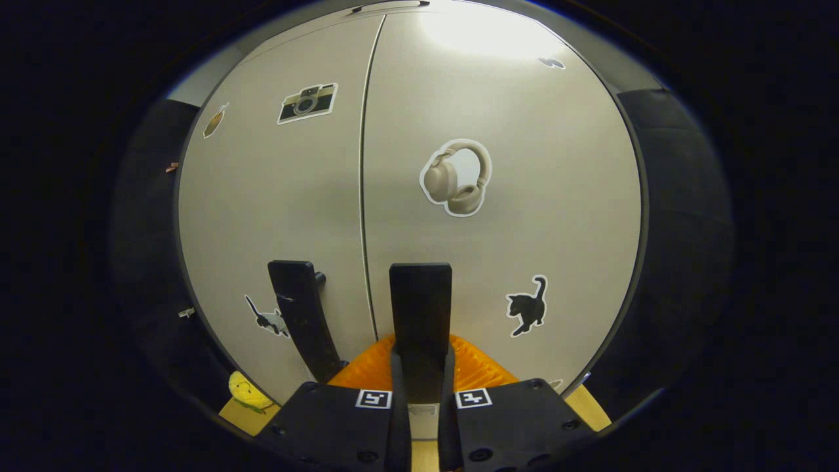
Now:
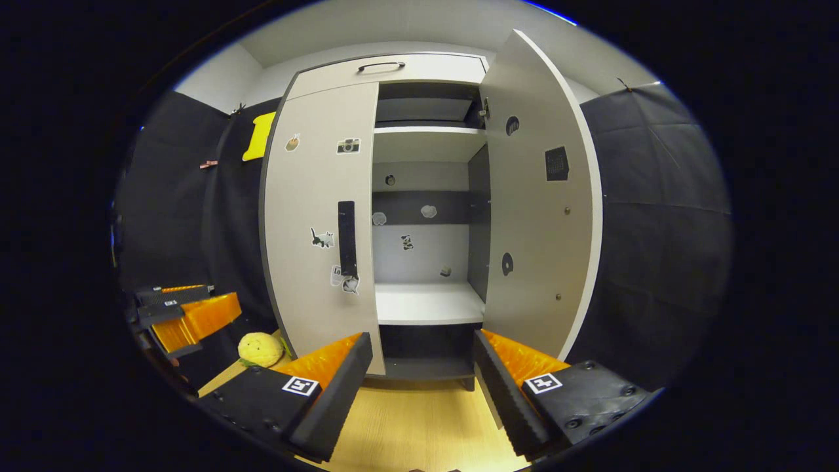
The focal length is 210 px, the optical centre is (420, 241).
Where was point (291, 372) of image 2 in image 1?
on the gripper
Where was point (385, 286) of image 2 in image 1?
hidden
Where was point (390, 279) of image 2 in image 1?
hidden
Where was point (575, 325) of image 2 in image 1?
moved
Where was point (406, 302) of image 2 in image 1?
hidden
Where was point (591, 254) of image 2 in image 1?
moved
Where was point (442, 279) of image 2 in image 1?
hidden
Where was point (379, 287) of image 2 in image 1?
hidden
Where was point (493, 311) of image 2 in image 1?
hidden
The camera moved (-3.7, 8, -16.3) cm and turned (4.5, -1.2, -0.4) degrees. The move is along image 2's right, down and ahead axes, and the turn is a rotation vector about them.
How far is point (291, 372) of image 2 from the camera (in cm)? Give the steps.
Match in image 1: it moves with the camera, so can't triangulate
Estimated depth ≈ 7.9 cm
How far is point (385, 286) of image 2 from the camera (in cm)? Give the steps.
Match in image 1: hidden, so can't triangulate
Estimated depth ≈ 65.0 cm
